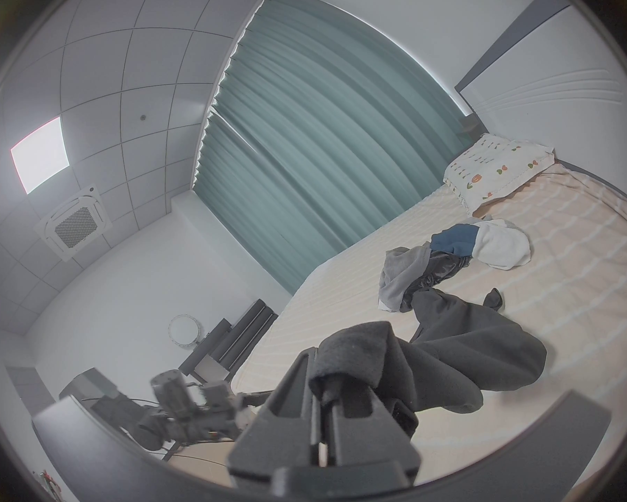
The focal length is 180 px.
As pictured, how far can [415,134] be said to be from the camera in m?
1.178

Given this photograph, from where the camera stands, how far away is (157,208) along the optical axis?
2.495 m

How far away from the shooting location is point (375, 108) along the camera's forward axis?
3.920 ft

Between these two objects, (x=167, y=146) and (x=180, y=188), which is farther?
(x=180, y=188)

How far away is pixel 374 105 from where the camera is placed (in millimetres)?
1184

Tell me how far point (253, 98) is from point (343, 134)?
1.120m

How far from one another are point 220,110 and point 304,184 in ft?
5.045

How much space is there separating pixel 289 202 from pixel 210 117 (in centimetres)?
167.2

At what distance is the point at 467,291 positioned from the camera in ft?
1.219

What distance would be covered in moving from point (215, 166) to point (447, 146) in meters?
2.881

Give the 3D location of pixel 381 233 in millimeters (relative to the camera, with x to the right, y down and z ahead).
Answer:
(515, -136, 1311)

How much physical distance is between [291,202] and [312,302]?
1315 millimetres

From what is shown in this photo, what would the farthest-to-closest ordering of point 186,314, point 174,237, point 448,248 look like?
point 174,237, point 186,314, point 448,248

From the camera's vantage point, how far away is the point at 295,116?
150.9cm

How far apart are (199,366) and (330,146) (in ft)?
10.969

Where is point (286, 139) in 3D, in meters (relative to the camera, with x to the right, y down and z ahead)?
(-0.281, -1.158, 1.686)

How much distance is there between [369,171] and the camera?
1521 millimetres

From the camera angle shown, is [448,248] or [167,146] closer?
[448,248]

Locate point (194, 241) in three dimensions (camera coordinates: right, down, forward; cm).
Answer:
(-214.3, -17.2, 289.1)

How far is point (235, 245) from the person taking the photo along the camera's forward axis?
3.050 meters

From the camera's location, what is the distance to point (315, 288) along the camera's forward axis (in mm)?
1442

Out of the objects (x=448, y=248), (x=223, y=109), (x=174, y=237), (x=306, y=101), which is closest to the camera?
(x=448, y=248)

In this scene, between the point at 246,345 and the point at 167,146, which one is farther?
the point at 246,345
